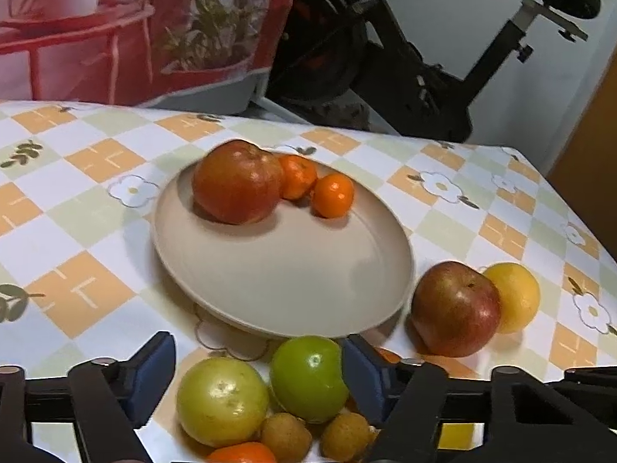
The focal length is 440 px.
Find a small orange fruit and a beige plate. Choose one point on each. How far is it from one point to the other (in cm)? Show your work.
Small orange fruit: pixel (331, 198), depth ~ 35.9 cm
Beige plate: pixel (289, 275), depth ~ 31.9 cm
Difference across the image ~ 7.1 cm
Depth difference = 35.9 - 31.9 = 4.0 cm
Straight-line distance = sqrt(difference across the image**2 + depth difference**2) = sqrt(7.1**2 + 4.0**2) = 8.1 cm
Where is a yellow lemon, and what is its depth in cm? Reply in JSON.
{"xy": [517, 288], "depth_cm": 28.6}
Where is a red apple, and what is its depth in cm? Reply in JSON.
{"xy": [456, 303], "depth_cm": 26.2}
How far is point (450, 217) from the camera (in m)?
0.42
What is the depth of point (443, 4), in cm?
123.3
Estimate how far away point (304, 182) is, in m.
0.37
